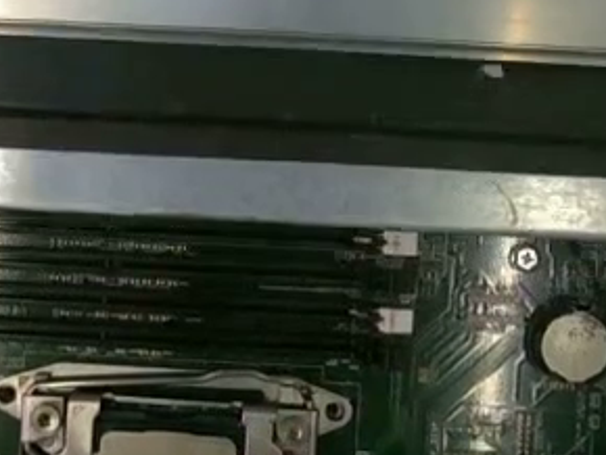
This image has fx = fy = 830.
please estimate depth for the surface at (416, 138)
0.091m
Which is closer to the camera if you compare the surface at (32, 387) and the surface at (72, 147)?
The surface at (72, 147)
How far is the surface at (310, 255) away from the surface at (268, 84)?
0.152m
